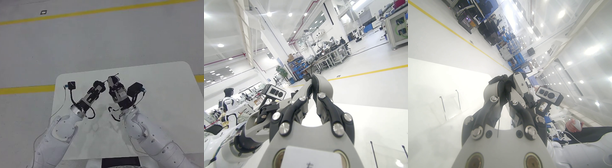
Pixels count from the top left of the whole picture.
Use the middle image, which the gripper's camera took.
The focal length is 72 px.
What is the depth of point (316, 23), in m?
5.81
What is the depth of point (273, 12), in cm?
412.8
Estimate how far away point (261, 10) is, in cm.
370.7
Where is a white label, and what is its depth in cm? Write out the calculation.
Pixel: (312, 157)
Opposite edges: (283, 156), (341, 156)
Size in the image = 341 - 283 = 58 px
Physical size ≈ 3.5 cm
Depth = focal length * physical size / size in the image = 72 * 3.5 / 58 = 4.3 cm
